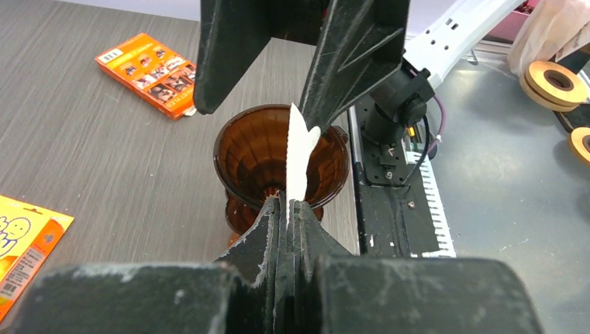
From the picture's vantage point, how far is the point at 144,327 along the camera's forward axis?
0.098 ft

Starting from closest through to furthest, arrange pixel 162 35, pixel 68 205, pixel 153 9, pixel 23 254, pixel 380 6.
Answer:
pixel 380 6, pixel 23 254, pixel 68 205, pixel 162 35, pixel 153 9

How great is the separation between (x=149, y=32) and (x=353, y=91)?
0.594 meters

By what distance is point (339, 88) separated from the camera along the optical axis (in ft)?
0.529

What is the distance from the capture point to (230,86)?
0.631 feet

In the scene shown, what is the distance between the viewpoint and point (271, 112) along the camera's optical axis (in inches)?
11.38

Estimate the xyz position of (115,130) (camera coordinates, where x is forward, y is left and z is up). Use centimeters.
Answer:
(49.6, 26.7, 5.4)

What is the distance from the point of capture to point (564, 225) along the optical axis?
0.523m

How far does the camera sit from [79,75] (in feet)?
1.789

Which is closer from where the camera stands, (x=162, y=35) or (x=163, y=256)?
(x=163, y=256)

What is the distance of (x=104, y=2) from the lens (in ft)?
2.212

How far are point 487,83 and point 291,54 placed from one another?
0.419 metres

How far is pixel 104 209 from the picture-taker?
426 millimetres

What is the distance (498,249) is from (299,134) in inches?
18.31

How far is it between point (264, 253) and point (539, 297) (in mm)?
522

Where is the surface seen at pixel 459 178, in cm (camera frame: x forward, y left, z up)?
(54.4, -26.8, -1.9)

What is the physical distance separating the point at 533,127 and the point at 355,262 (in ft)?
2.519

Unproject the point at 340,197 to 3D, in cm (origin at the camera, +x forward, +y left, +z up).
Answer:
(49.2, -6.7, -4.5)

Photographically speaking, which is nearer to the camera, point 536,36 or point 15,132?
point 15,132

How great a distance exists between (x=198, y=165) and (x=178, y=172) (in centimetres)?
2.8

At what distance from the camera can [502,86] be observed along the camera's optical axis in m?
0.706

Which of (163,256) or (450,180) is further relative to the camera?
(450,180)

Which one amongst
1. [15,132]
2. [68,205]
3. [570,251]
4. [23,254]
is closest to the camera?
[23,254]
